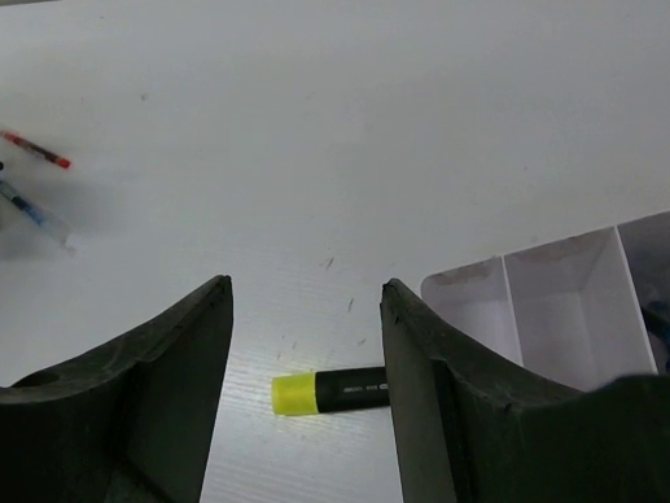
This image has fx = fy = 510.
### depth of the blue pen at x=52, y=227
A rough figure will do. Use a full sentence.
The blue pen at x=52, y=227 appears at a camera distance of 19 in.

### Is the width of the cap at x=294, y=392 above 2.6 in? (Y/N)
N

